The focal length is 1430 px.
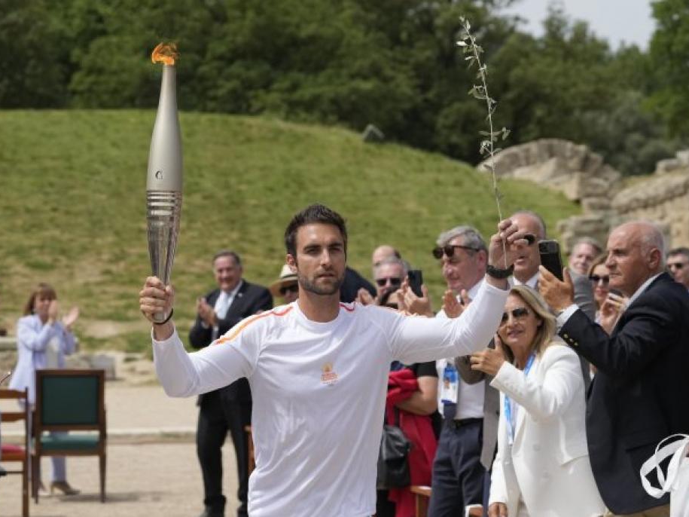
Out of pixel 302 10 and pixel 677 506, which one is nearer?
pixel 677 506

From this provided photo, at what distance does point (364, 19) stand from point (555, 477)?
63.3m

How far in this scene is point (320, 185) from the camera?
38.1 m

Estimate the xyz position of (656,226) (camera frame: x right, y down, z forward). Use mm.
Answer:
(1580, -162, 7201)

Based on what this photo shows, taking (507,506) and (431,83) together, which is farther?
(431,83)

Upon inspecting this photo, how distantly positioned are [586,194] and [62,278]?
16.1 meters

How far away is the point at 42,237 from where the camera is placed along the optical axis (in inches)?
1296

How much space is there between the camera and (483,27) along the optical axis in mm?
66568

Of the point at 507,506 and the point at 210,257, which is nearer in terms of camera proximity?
the point at 507,506

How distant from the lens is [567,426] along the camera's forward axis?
7006 millimetres

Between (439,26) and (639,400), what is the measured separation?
204ft

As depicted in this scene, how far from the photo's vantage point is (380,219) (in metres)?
35.8

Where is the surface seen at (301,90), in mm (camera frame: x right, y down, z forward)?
(-1743, -6806, 57987)

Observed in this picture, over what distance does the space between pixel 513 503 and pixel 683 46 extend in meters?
71.5

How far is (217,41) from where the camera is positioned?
198 ft

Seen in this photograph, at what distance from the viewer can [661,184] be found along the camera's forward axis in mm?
38173

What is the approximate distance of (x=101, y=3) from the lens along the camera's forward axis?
67.1 meters

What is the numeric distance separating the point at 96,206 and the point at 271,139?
27.8 feet

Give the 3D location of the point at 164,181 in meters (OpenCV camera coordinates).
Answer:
(-0.60, -0.26, 4.74)

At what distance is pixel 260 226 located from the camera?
114 feet

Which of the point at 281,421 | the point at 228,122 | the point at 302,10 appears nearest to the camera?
the point at 281,421

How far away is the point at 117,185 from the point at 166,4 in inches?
1007

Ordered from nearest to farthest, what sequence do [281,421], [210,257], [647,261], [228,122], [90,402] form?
1. [281,421]
2. [647,261]
3. [90,402]
4. [210,257]
5. [228,122]
